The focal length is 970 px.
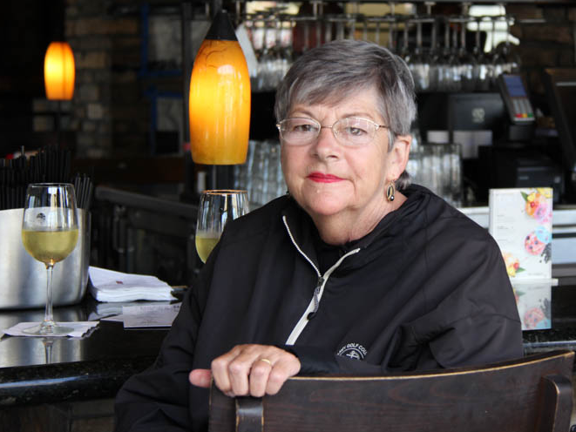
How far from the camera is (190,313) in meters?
1.61

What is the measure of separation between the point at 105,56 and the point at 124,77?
23cm

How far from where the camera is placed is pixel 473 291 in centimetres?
145

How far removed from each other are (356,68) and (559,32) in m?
3.27

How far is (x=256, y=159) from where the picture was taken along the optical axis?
3.64 meters

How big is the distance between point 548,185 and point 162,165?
10.7 feet

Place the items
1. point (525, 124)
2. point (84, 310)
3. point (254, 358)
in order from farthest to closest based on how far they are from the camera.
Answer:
1. point (525, 124)
2. point (84, 310)
3. point (254, 358)

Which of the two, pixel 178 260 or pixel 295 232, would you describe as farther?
pixel 178 260

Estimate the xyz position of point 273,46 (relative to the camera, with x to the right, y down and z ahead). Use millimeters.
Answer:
(-59, -677, 3870)

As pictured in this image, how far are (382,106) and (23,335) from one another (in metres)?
0.77

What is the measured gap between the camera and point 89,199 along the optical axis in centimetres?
207

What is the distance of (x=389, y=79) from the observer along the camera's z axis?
1.57 meters

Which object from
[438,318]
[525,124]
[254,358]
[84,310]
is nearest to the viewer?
[254,358]

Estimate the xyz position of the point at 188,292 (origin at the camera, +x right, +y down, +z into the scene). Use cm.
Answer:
(-17, 13, 165)

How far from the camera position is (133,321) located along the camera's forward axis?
1.90 metres

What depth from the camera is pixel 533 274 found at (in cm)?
220

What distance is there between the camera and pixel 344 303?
1510 millimetres

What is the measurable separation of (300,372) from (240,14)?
294cm

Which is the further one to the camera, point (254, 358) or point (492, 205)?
point (492, 205)

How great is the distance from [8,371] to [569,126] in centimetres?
268

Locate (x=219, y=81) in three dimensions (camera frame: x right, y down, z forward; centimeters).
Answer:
(-16, -31, 227)

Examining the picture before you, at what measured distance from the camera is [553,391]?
3.47 feet

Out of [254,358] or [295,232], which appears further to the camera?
[295,232]
